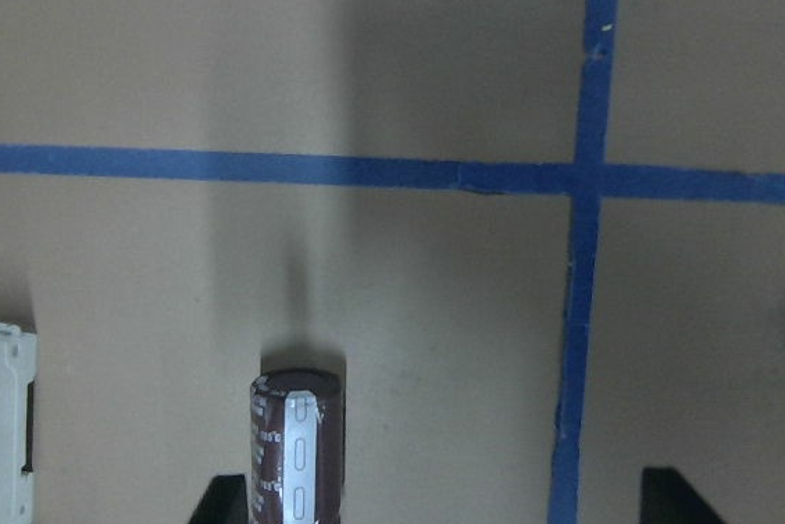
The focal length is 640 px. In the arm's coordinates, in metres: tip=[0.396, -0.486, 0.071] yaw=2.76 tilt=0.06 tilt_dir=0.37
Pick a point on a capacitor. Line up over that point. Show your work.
Capacitor: pixel (296, 402)
Going straight down, the gripper lands at: (432, 390)
Error right in the image ≈ -0.043 m
Error up in the image ≈ 0.006 m
Image right, in the arm's axes = (cos(yaw), sin(yaw)) = (cos(2.76), sin(2.76)) = (-0.928, 0.372)
Image up, in the arm's axes = (-sin(yaw), cos(yaw)) = (-0.372, -0.928)
Move = error right × image right + error up × image up = -0.043 × (-0.928, 0.372) + 0.006 × (-0.372, -0.928) = (0.038, -0.022) m
Target = tip + move = (0.396, -0.486) + (0.038, -0.022) = (0.434, -0.508) m
Distance to move = √(0.038² + (-0.022)²) = 0.044 m
Lined up already (within 0.02 m)? 0.044 ≥ 0.02, so no
